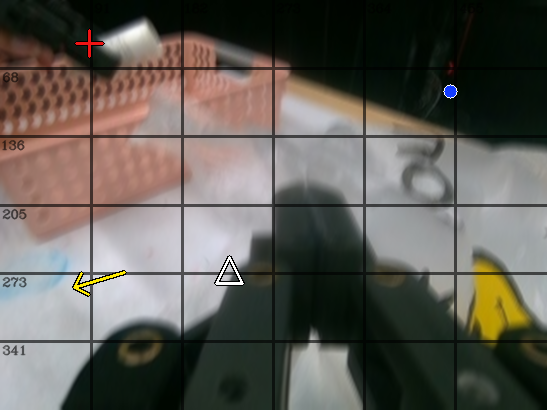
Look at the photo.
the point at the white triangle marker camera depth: 273 mm
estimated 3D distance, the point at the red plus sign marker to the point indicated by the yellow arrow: 189 mm
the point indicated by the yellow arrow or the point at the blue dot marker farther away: The point at the blue dot marker
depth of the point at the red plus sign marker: 292 mm
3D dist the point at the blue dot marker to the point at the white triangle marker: 1818 mm
